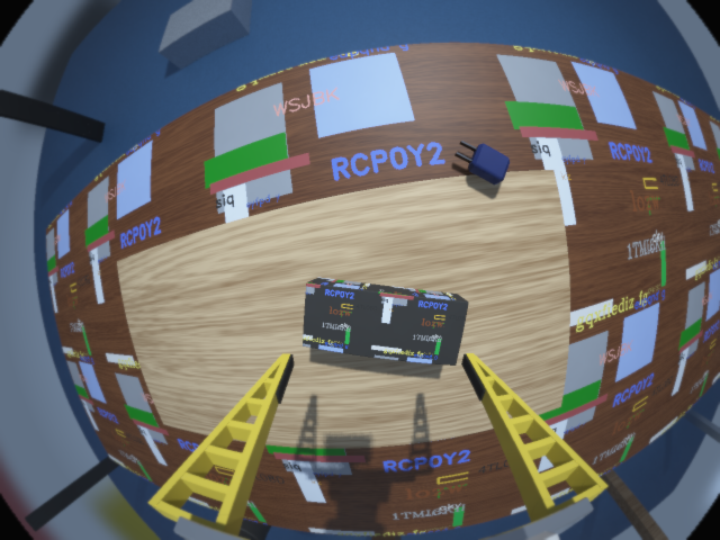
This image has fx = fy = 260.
The Euclidean distance from pixel (455, 429) to the box at pixel (384, 321) measures 6 in.
Along the depth axis, pixel (266, 468) lies beyond pixel (495, 290) by 2 in.
Taking depth into account, the plug at pixel (486, 162) and pixel (266, 468) are 17 in apart.
